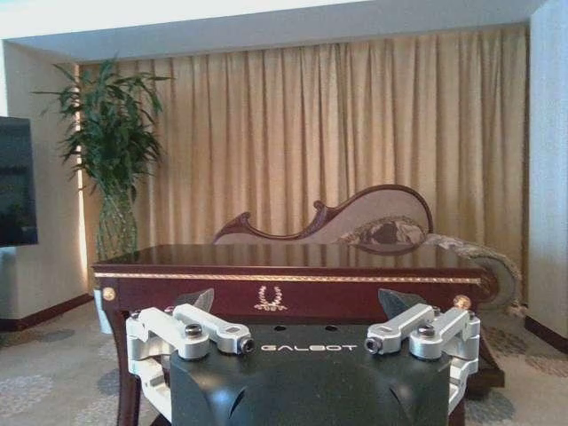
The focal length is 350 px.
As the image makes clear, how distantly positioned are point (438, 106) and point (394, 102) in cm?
37.3

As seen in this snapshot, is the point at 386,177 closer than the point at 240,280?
No

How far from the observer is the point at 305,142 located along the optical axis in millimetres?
3108

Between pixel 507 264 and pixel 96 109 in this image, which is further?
pixel 96 109

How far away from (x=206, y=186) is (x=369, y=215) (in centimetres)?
158.3

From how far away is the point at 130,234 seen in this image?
281.2 centimetres

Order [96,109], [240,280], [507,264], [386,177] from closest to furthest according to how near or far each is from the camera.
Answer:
[240,280]
[507,264]
[96,109]
[386,177]

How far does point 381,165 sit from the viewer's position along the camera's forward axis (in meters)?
3.059

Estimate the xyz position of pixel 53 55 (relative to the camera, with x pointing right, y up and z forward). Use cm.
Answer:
(-196.9, 139.4, 298.8)

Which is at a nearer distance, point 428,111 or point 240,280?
point 240,280

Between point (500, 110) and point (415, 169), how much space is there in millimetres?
828

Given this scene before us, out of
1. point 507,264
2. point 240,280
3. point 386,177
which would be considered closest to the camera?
point 240,280

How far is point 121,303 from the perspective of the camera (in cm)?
111.1

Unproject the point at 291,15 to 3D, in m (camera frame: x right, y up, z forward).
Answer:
(0.078, 1.393, 2.397)

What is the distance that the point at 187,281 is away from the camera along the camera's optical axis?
1.072 metres

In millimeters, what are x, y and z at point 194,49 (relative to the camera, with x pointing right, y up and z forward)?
(-739, 1442, 2987)

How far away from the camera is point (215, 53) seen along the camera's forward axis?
3203 mm

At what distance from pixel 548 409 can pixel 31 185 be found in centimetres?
346.0

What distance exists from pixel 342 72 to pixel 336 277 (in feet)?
8.293

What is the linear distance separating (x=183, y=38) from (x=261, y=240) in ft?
5.642

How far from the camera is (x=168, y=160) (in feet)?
10.885

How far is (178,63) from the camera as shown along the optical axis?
3260 mm

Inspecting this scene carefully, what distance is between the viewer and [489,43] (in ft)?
9.424
